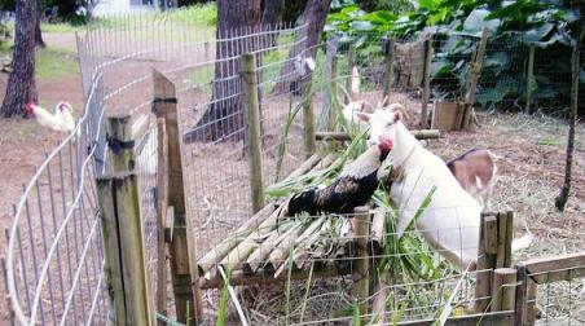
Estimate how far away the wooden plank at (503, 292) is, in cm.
253.5
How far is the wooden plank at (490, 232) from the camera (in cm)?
272.7
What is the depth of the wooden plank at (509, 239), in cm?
272.2
